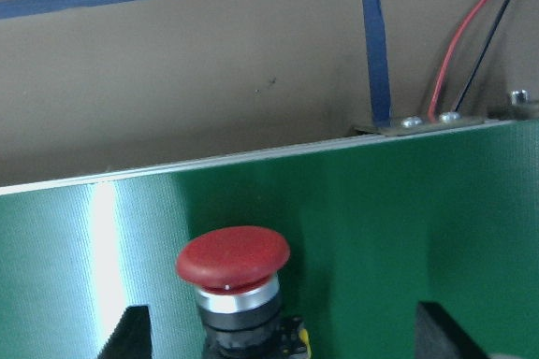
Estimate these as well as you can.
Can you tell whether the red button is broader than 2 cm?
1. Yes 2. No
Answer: 1.
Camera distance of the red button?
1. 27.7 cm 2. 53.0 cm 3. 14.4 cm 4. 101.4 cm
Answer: 3.
